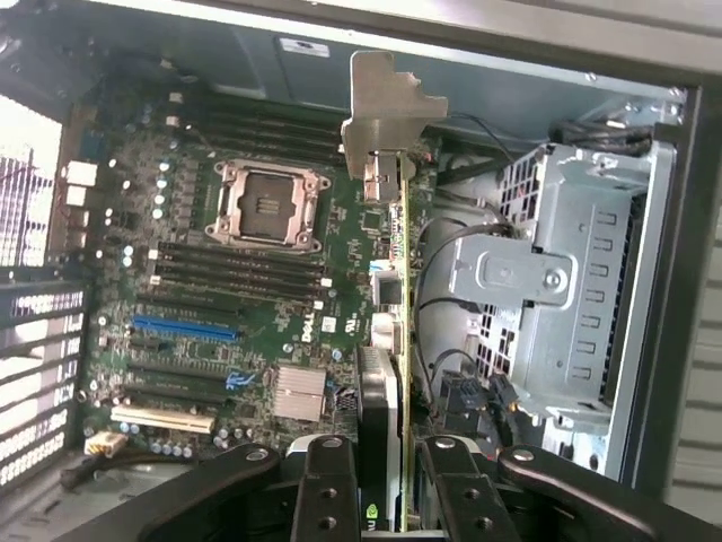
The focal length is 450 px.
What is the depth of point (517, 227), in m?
0.355
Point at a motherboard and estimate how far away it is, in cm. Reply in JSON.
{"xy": [234, 239], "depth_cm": 38.9}
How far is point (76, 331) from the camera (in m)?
0.376
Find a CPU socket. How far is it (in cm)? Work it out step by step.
Pixel: (266, 202)
Endpoints: (218, 200), (314, 214)
Apparent size = √((314 - 218)² + (214 - 200)²) = 97 px
Physical size ≈ 8.5 cm
Depth = focal length × physical size / apparent size = 450 × 8.5 / 97 = 39.4 cm
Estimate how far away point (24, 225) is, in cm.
32.3
